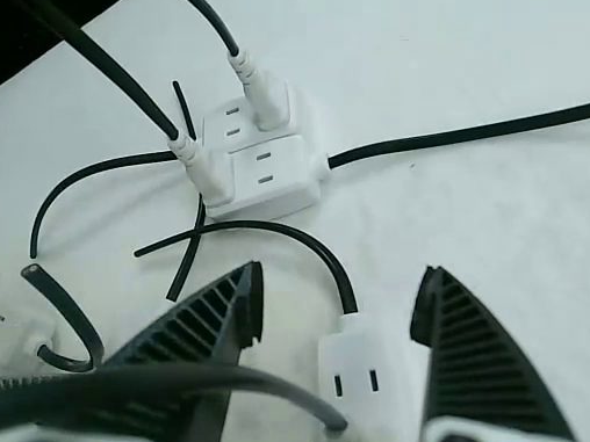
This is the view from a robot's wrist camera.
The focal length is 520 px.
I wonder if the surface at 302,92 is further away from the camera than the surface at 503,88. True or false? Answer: True
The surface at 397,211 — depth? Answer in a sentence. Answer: The distance between the lens and the surface at 397,211 is 21.6 centimetres.
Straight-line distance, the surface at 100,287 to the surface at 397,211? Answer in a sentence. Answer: The Euclidean distance from the surface at 100,287 to the surface at 397,211 measures 15.7 centimetres.
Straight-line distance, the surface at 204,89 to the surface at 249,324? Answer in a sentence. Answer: The distance of the surface at 204,89 from the surface at 249,324 is about 20.5 centimetres.
